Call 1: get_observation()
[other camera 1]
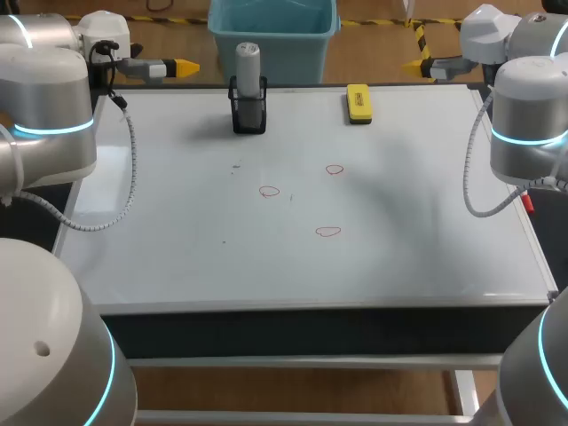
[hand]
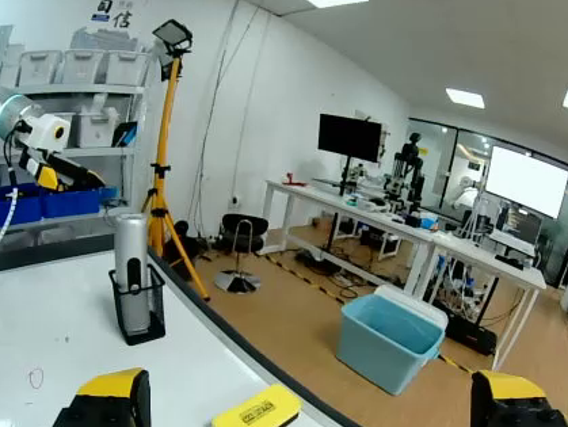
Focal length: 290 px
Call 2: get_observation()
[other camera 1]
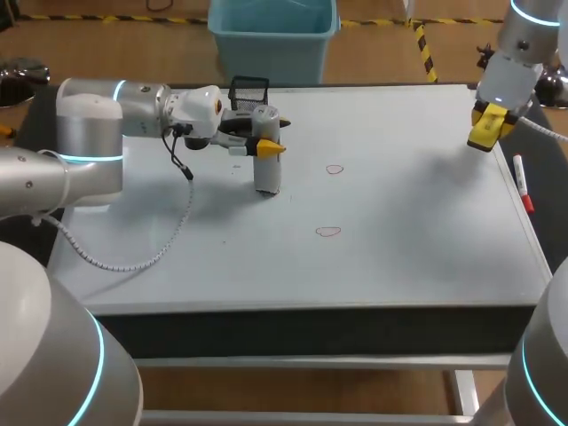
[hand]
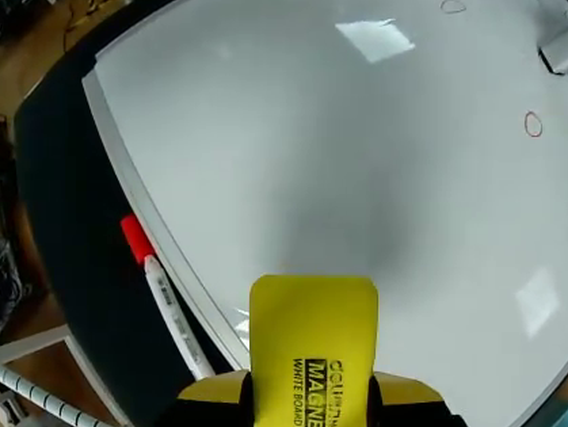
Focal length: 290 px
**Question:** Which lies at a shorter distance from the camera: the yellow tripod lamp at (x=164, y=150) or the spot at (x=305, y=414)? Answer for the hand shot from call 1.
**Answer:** The spot at (x=305, y=414)

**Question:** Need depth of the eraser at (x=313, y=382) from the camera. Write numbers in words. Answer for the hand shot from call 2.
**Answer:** Eight centimetres

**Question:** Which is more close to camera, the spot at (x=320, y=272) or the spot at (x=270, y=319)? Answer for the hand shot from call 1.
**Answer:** The spot at (x=270, y=319)

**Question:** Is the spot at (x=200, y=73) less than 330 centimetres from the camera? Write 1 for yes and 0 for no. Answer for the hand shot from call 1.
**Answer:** 1

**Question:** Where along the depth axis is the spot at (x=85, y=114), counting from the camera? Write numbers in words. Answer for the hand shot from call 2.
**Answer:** Twenty-two centimetres

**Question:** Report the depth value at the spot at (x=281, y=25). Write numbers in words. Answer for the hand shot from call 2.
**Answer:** Twenty-two centimetres

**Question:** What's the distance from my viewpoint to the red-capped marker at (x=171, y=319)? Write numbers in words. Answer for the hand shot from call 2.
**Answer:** Eighteen centimetres

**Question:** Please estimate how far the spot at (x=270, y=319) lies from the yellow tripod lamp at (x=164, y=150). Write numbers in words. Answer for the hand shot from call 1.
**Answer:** One hundred thirty-seven centimetres

